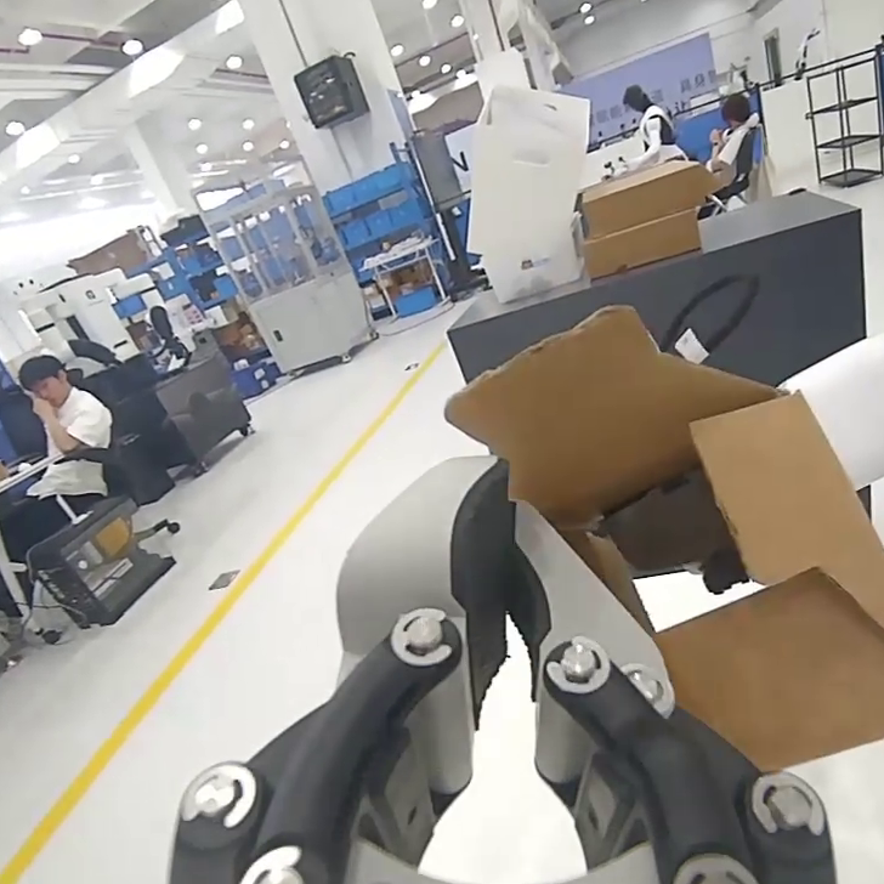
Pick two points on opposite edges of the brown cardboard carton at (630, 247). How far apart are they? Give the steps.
Actual span ~ 20.8 cm
Endpoints: (584, 261), (699, 228)
Span in the image = sqrt((699 - 584)**2 + (261 - 228)**2) = 120 px
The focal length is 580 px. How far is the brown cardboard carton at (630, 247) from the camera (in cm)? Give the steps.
Depth = focal length * actual span / span in the image = 580 * 20.8 / 120 = 100.5 cm
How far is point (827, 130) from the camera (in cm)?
535.8
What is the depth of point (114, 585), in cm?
263.1
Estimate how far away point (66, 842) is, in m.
1.521
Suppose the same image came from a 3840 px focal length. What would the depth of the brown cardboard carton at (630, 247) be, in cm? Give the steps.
Depth = focal length * actual span / span in the image = 3840 * 20.8 / 120 = 665.6 cm
